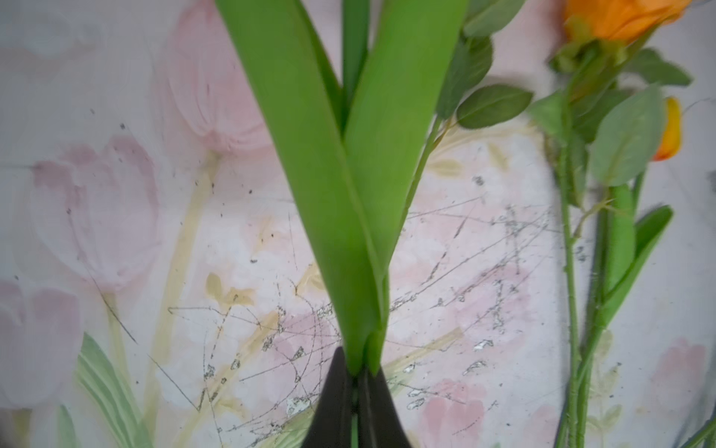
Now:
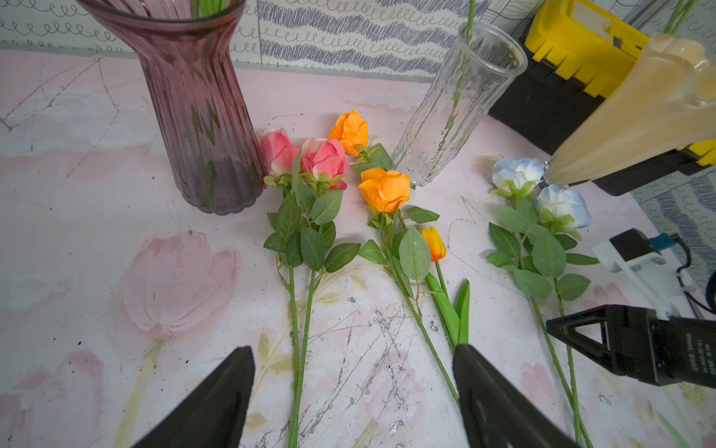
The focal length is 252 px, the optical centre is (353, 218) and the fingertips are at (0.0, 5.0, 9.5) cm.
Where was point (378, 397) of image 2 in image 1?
[473, 309]
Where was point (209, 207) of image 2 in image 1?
out of view
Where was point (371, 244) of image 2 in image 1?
[558, 99]
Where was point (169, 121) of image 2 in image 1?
out of view
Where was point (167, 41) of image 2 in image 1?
out of view
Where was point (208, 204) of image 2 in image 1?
out of view
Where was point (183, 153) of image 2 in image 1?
out of view
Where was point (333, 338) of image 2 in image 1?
[437, 224]
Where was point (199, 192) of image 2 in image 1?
out of view
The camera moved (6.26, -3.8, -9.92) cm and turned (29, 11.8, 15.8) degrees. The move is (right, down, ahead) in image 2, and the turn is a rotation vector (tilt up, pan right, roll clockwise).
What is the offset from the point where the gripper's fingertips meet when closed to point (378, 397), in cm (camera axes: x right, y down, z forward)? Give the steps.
In image 1: (473, 309)
Lens distortion: small
With the camera's turn undone = (473, 309) rotated by (-29, -11.8, -15.8) degrees = (487, 436)
Shift in x = 487 - 378 = 109 px
Pixels from centre = 487 - 353 = 134 px
Depth = (focal length * move right - pixels from centre * move ahead) / shift = (252 * 6.26 - 134 * (-9.92)) / 109 = (1577.52 - (-1329.28)) / 109 = 2906.8 / 109 = 26.7 cm
Right of the camera ≈ 2.7 cm
Down from the camera ≈ 17.8 cm
From the fingertips = (right, down, depth) - fingertips = (2.7, 17.8, 26.7) - (0.0, 5.0, 9.5) = (2.7, 12.8, 17.2) cm
Is that point where the fingertips would close? no
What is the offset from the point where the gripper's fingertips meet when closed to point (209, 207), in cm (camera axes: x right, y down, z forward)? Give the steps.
In image 1: out of view, so can't triangulate
Depth ≈ 29.2 cm
Right of the camera = (x - centre x) * depth / focal length = (209 - 353) * 29.2 / 252 = -16.7 cm
Down from the camera = (y - centre y) * depth / focal length = (207 - 218) * 29.2 / 252 = -1.3 cm
From the fingertips = (right, down, depth) - fingertips = (-16.7, -1.3, 29.2) - (0.0, 5.0, 9.5) = (-16.7, -6.3, 19.7) cm
Is that point where the fingertips would close? no
